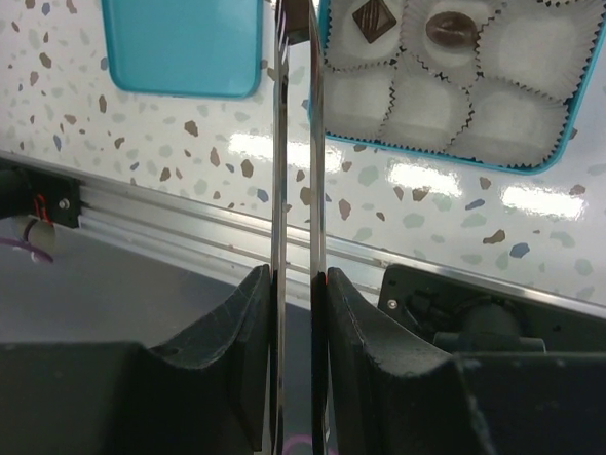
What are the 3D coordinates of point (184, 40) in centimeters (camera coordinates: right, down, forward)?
(-11.9, -18.8, 40.3)

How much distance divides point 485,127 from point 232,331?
11.61 inches

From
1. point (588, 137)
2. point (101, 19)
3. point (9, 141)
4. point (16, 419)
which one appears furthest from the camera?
point (9, 141)

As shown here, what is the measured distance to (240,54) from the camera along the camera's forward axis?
15.08 inches

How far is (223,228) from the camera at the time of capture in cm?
45.4

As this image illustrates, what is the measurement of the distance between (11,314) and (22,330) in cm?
3.1

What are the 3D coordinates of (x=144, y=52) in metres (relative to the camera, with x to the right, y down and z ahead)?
(-0.168, -0.185, 0.425)

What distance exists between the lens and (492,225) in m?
0.344

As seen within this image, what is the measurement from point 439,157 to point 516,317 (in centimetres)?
16.0

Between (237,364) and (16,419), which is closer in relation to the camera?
(16,419)

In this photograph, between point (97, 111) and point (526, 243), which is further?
point (97, 111)

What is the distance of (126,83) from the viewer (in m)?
0.445

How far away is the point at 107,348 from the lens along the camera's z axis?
34 millimetres

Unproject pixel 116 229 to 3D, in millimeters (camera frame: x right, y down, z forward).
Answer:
(-241, 3, 520)

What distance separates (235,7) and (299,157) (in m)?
0.150

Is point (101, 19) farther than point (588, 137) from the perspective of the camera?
Yes

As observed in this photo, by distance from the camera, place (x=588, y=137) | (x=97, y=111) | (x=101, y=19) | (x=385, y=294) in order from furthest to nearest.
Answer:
(x=97, y=111) > (x=101, y=19) > (x=385, y=294) > (x=588, y=137)

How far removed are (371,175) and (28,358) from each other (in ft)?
1.162

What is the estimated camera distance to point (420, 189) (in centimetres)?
35.9

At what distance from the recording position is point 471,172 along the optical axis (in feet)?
1.107

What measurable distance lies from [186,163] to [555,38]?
35.6cm

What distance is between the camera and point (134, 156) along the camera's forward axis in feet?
1.561

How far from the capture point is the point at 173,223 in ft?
1.573
